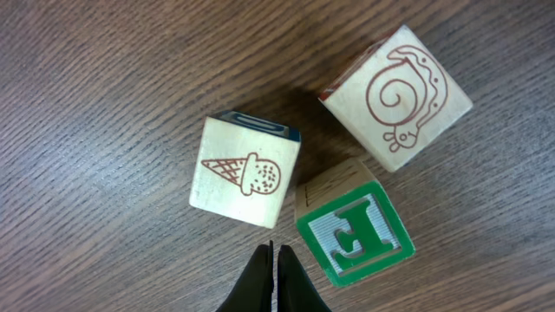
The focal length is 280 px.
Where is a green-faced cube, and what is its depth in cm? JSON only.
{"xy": [351, 229], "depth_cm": 9.0}
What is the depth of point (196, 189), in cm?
9.0
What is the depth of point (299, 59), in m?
0.106
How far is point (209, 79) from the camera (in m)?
0.111
